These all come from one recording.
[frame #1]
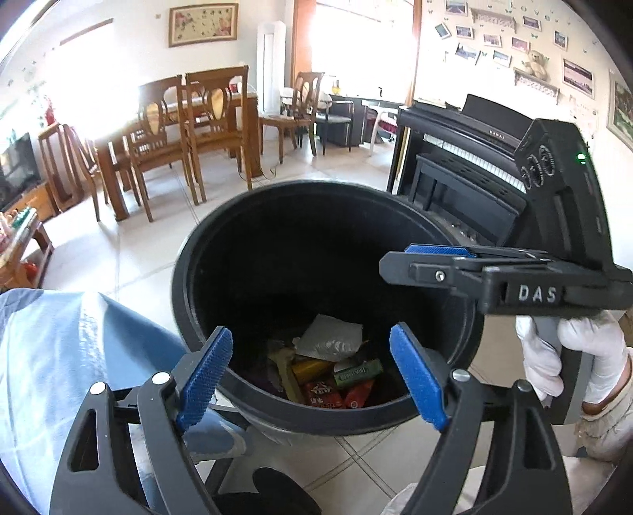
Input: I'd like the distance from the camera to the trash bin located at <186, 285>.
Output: 6.9 inches
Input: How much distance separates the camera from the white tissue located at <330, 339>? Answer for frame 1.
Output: 16.9 inches
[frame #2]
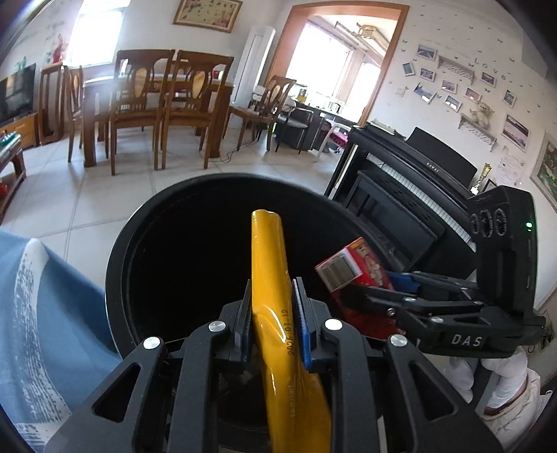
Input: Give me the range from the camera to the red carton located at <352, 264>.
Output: 6.3 inches
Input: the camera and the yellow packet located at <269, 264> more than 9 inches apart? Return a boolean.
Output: False
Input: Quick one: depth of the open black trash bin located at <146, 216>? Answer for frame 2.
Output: 5.6 inches
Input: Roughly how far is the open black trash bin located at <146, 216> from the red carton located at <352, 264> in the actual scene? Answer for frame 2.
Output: 6.5 inches
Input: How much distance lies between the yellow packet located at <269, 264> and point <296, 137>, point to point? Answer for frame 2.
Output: 122.6 inches
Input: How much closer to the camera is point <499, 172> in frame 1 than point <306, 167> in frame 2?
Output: 59.4 inches
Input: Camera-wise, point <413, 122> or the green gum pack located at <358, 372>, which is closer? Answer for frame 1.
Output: The green gum pack located at <358, 372>
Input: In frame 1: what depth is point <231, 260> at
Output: 10.6 inches
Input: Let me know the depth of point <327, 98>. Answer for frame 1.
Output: 88.9 inches
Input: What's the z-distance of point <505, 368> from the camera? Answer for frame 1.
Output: 31.5 inches
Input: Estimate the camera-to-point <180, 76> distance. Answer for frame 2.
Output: 46.6 inches
